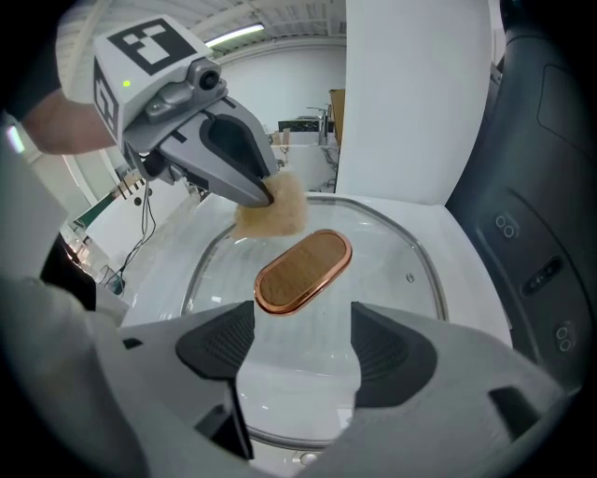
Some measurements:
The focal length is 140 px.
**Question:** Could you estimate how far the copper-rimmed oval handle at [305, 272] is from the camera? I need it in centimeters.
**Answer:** 8.9cm.

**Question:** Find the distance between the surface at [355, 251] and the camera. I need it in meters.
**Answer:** Around 0.204m.

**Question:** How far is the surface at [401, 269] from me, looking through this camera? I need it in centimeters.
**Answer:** It's roughly 16.6cm from the lens.

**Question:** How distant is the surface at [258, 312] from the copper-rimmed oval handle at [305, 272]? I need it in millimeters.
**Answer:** It comes to 123mm.

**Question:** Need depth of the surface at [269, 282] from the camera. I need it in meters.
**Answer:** It's roughly 0.086m from the lens.

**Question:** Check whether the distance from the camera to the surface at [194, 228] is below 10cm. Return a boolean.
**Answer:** false

